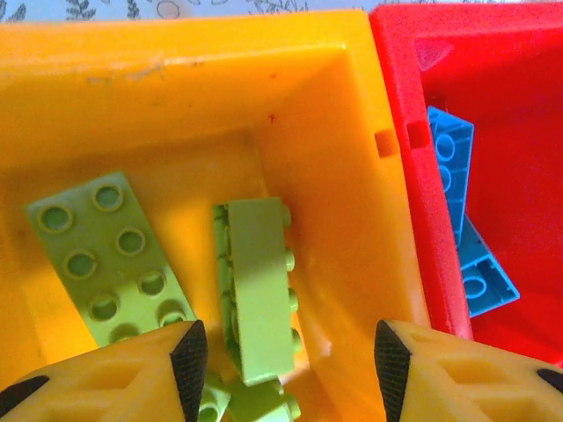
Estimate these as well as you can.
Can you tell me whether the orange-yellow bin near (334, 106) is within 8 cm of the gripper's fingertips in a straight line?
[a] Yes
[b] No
a
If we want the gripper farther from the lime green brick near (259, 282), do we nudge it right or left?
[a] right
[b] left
a
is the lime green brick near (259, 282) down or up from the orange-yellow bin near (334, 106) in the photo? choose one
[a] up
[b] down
b
